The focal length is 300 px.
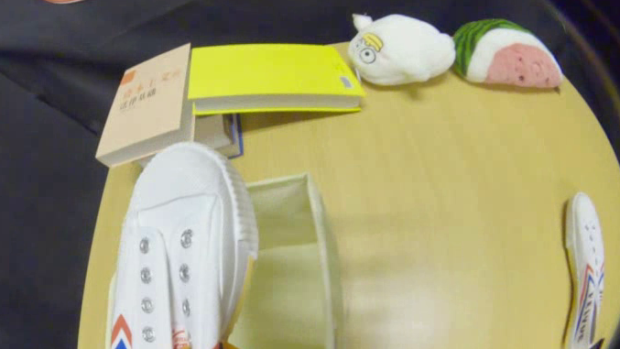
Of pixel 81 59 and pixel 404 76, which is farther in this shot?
pixel 81 59

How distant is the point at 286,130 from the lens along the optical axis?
49.3 cm

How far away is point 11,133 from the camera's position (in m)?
0.528

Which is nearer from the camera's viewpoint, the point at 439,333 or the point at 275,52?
the point at 439,333

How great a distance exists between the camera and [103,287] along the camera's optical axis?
40.1 cm

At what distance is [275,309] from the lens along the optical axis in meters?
0.330

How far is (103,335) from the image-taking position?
33.9cm

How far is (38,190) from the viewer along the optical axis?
60.7 cm

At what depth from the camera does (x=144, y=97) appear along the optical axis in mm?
423

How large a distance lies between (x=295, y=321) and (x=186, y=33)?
728mm

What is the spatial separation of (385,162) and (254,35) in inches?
19.12

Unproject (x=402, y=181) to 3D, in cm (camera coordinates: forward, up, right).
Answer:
(40.3, -0.6, 13.2)

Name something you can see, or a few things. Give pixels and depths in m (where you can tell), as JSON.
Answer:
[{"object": "desk", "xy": [438, 237], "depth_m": 0.348}, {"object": "white canvas shoe", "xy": [177, 256]}, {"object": "clear plastic box", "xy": [314, 274]}, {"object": "watermelon slice", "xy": [506, 54]}]

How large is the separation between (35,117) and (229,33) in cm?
66.8

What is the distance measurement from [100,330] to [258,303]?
317mm

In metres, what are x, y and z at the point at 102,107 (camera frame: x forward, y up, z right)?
(0.748, 0.279, -0.621)

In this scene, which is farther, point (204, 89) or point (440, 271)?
point (204, 89)

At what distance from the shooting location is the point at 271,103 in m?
0.424
